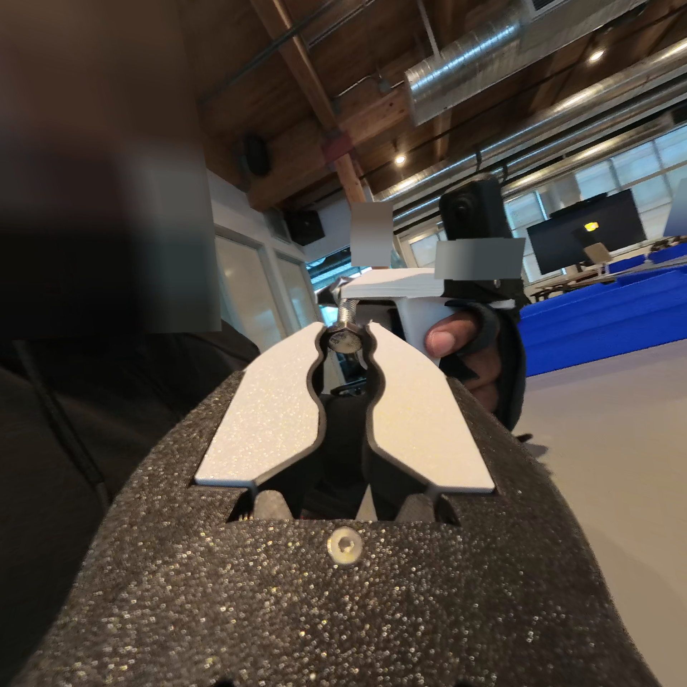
the bolt at x=344, y=327 camera distance (centimeters) ... 13.3
the white handle at x=416, y=320 camera distance (centimeters) ... 15.8
the table at x=609, y=427 camera distance (centimeters) ... 27.8
pixel x=311, y=70 camera distance (centimeters) ... 243.8
